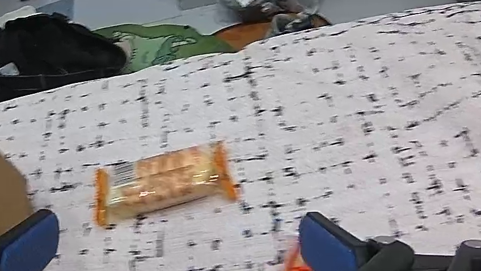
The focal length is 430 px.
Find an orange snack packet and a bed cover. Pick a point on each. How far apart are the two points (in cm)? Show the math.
Orange snack packet: at (161, 181), depth ≈ 29.6 cm
Bed cover: at (438, 127), depth ≈ 27.9 cm
Offset across the image ≈ 21.3 cm
Depth offset = 29.6 - 27.9 = 1.7 cm
Straight-line distance = √(offset across the image² + depth offset²) = √(21.3² + 1.7²) = 21.4 cm
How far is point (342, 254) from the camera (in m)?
0.094
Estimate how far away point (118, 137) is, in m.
0.368
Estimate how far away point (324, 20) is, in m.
1.153
